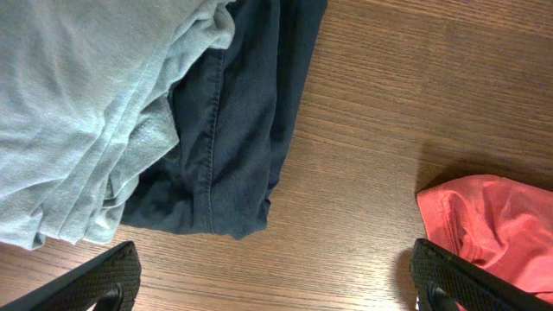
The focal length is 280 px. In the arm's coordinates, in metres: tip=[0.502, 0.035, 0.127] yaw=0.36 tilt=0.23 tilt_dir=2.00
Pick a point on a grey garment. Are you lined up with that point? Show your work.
Grey garment: pixel (97, 55)
Where the gripper would land: (279, 168)
Error right in the image: about -0.077 m
Error up in the image: about 0.070 m
Image right, in the arm's axes = (cos(yaw), sin(yaw)) = (cos(0.36), sin(0.36)) = (0.936, 0.352)
Image up, in the arm's axes = (-sin(yaw), cos(yaw)) = (-0.352, 0.936)
Move = error right * image right + error up * image up = -0.077 * (0.936, 0.352) + 0.070 * (-0.352, 0.936) = (-0.097, 0.038) m
Target = tip + move = (0.502, 0.035) + (-0.097, 0.038) = (0.405, 0.073) m
Length of the move = sqrt((-0.097)^2 + 0.038^2) = 0.104 m
Lined up (within 0.02 m)? 0.104 >= 0.02, so no
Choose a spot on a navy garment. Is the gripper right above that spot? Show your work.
Navy garment: pixel (202, 193)
Where the gripper would land: (279, 168)
Error right in the image: about -0.048 m
Error up in the image: about -0.010 m
Image right, in the arm's axes = (cos(yaw), sin(yaw)) = (cos(0.36), sin(0.36)) = (0.936, 0.352)
Image up, in the arm's axes = (-sin(yaw), cos(yaw)) = (-0.352, 0.936)
Move = error right * image right + error up * image up = -0.048 * (0.936, 0.352) + (-0.010) * (-0.352, 0.936) = (-0.041, -0.026) m
Target = tip + move = (0.502, 0.035) + (-0.041, -0.026) = (0.461, 0.009) m
Length of the move = sqrt((-0.041)^2 + (-0.026)^2) = 0.049 m
Lined up (within 0.02 m)? 0.049 >= 0.02, so no
